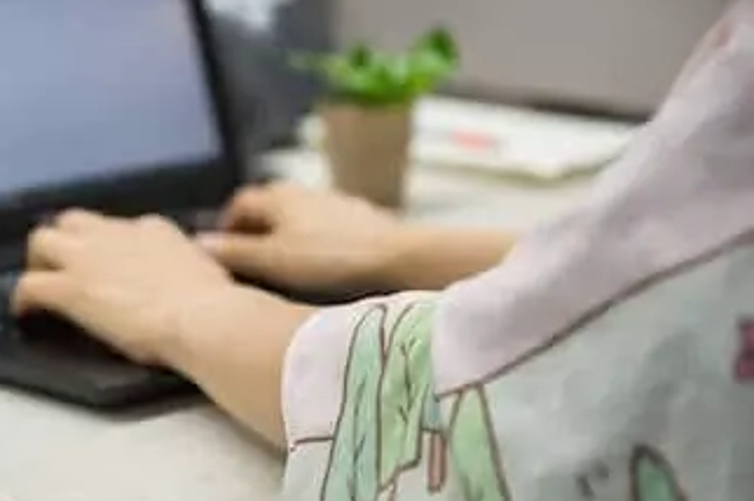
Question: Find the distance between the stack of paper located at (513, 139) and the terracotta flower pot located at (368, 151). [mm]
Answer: Around 233 millimetres.

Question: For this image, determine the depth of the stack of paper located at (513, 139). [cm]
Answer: Depth: 230.9 centimetres.

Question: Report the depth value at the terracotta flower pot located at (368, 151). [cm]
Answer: About 211.2 centimetres.

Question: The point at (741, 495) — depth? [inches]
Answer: That's 53.1 inches.

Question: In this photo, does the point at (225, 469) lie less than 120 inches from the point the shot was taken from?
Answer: Yes

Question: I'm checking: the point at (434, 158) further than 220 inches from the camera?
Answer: No

